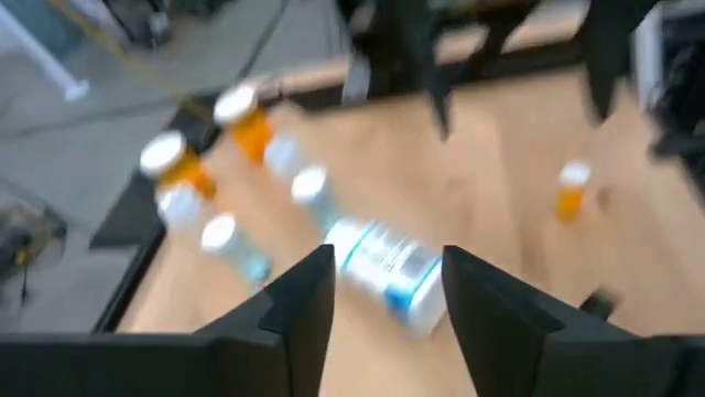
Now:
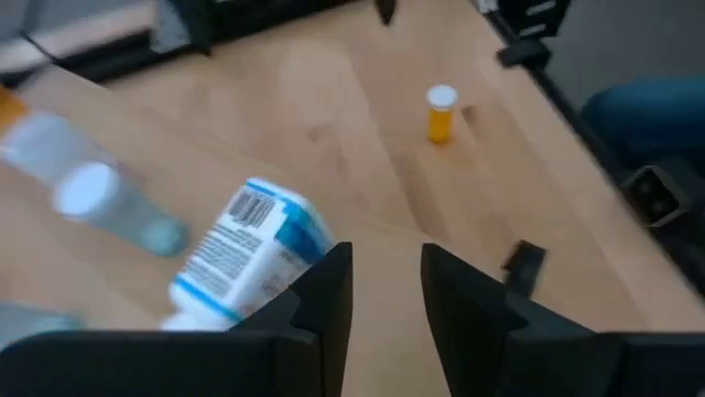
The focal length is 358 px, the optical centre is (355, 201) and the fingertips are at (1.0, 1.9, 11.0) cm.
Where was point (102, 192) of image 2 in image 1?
[320, 187]
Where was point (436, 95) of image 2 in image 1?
[569, 173]
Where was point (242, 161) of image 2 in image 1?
[392, 193]
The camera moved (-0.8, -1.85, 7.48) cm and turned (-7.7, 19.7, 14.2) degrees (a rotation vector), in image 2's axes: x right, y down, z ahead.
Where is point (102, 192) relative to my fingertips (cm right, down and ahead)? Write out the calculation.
Match in image 1: (320, 187)
Lens distortion: small
Corrected for the turn = (320, 187) rotated by (7.7, -19.7, -14.2) degrees = (176, 161)
Parallax in x = 176 − 102 = 74 px
Pixels from centre = 176 − 355 = -179 px
Depth = (focal length × move right − pixels from centre × move ahead) / parallax = (358 × (-0.8) − (-179) × 7.48) / 74 = (-286.4 − (-1338.92)) / 74 = 1052.52 / 74 = 14.2 cm
Right of the camera = (x − centre x) × depth / focal length = (102 − 355) × 14.2 / 358 = -10.0 cm
Down from the camera = (y − centre y) × depth / focal length = (192 − 201) × 14.2 / 358 = -0.4 cm
Offset = (right, down, depth) − fingertips = (-10.0, -0.4, 14.2) − (1.0, 1.9, 11.0) = (-11.0, -2.3, 3.2) cm
Between the fingers? no
